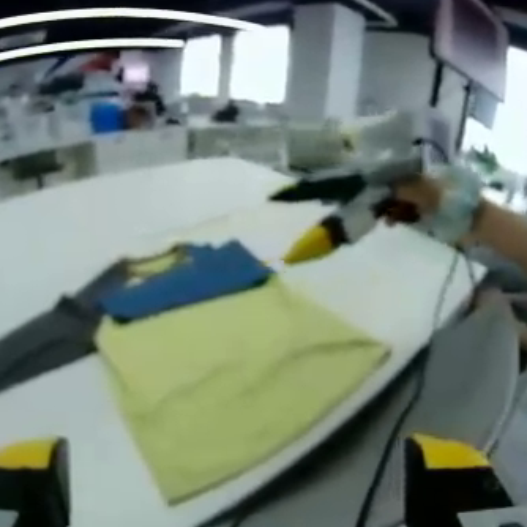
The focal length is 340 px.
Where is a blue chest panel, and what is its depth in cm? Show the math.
Pixel: (190, 276)
Edge pixels: (99, 300), (255, 257)
Apparent size = sqrt((255 - 99)^2 + (300 - 257)^2) = 162 px
True size: about 29.1 cm
Distance from the camera = focal length * true size / apparent size = 340 * 29.1 / 162 = 61.1 cm
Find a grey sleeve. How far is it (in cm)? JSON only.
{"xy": [0, 366], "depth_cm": 38.0}
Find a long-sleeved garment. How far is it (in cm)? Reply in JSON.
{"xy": [229, 366], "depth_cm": 42.3}
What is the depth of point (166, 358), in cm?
42.5
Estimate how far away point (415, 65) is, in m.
3.399
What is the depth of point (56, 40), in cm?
393.6
